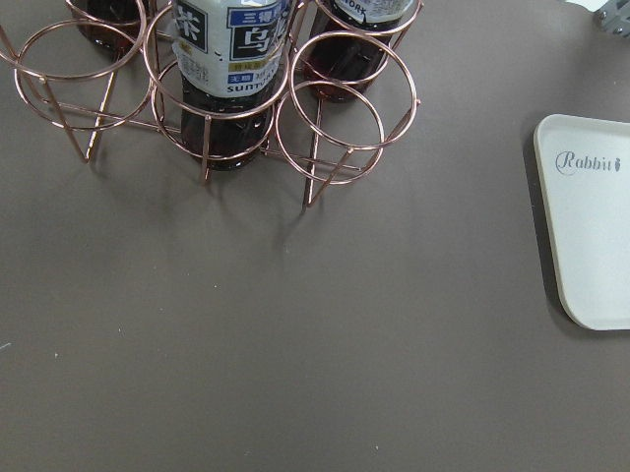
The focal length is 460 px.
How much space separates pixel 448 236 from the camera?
419mm

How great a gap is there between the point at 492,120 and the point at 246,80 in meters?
0.299

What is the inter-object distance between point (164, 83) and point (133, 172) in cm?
8.5

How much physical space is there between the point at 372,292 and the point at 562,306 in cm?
18.8

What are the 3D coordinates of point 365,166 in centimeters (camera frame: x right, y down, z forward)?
(4.3, -6.2, 39.3)

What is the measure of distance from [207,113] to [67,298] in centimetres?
17.4

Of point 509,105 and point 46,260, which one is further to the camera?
point 509,105

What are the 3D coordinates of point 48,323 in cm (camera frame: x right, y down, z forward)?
(-18.6, 5.9, 31.9)

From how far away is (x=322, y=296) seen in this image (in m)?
0.375

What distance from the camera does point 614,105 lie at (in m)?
0.518

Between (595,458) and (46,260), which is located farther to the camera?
(595,458)

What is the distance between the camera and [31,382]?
1.009 feet

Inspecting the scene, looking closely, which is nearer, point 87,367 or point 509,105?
point 87,367

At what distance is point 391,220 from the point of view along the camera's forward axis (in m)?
0.408

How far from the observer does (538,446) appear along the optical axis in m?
0.391

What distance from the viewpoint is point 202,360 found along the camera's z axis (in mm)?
339

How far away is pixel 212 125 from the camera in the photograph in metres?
0.304
